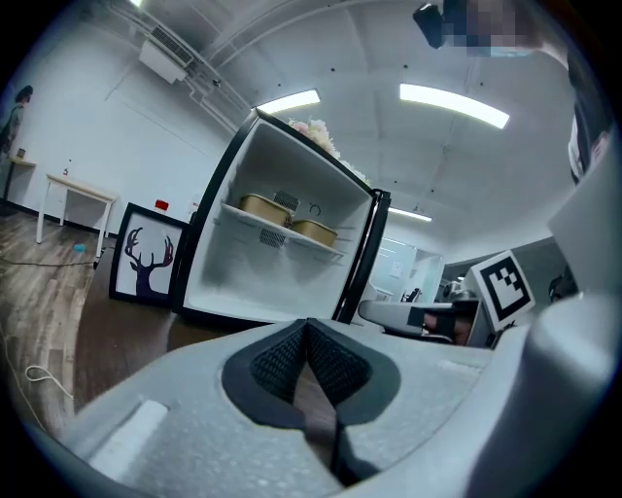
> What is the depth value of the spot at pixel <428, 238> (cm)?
406.0
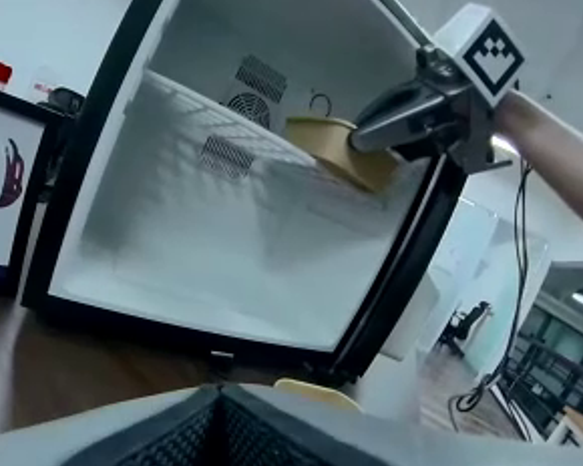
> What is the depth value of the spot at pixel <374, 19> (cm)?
33.2
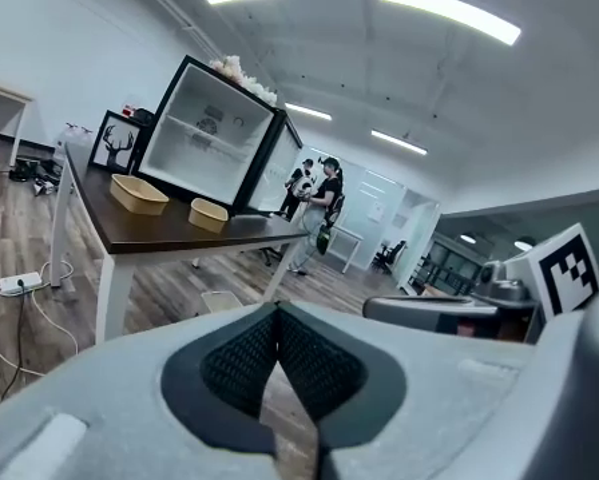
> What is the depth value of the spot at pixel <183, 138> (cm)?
73.8
